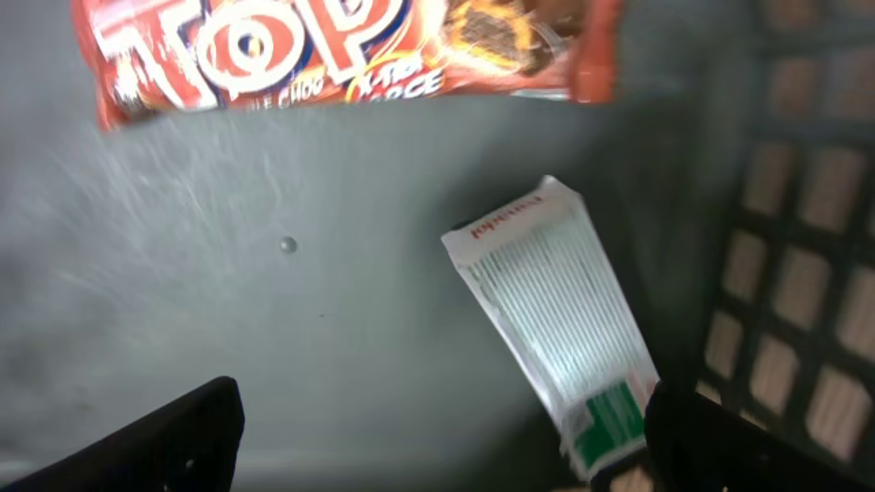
**Question:** Where along the depth axis is the red wrapper at <189, 55>, counting from the camera? Tell me briefly.
**Answer:** The camera is 0.134 m from the red wrapper at <189, 55>.

**Question:** left/right distance from the fingertips to the red wrapper at <189, 55>
Tell me briefly.
**Answer:** Something like 0.076 m to the left.

